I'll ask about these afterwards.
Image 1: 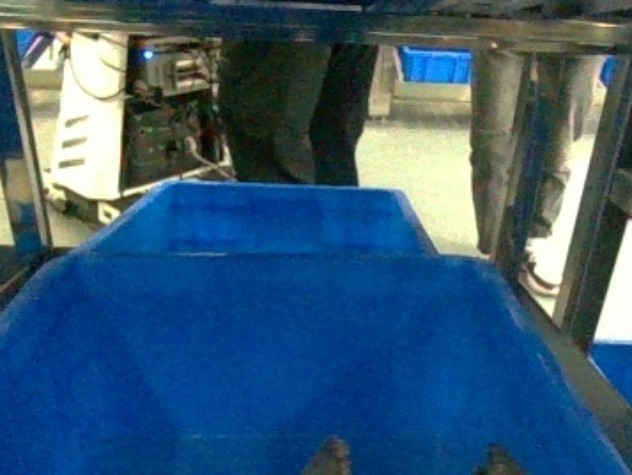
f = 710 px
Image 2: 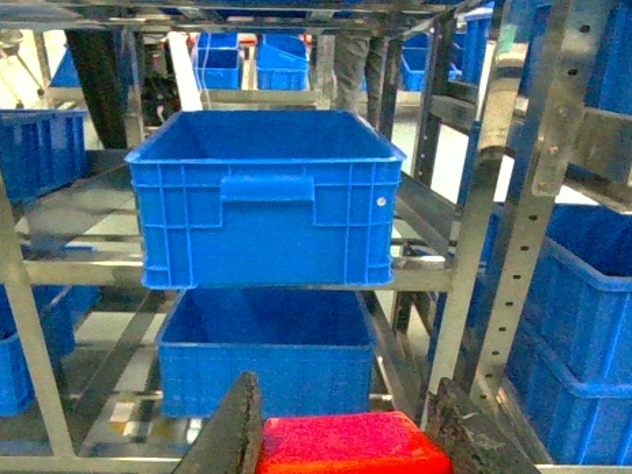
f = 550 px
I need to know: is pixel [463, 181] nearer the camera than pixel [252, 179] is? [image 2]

no

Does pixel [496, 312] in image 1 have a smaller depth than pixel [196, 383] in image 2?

yes

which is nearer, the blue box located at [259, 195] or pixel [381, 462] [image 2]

pixel [381, 462]

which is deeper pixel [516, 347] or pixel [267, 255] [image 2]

pixel [516, 347]

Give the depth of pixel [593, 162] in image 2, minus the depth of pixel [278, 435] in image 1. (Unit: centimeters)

14.5 centimetres

